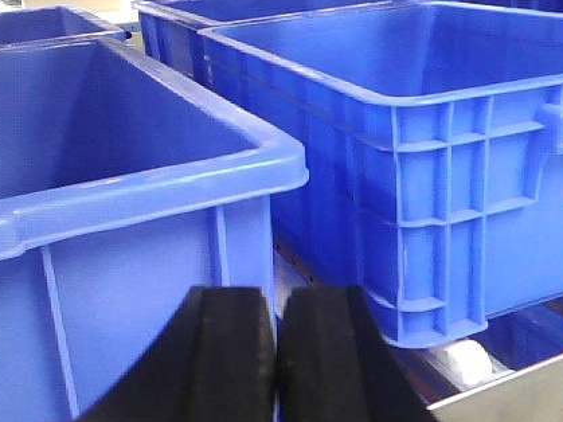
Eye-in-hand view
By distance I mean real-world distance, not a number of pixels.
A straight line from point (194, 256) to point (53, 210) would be 68 millimeters long.
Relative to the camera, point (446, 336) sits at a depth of 432 millimeters.
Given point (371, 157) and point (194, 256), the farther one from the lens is point (371, 157).
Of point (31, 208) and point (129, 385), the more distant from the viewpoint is point (31, 208).
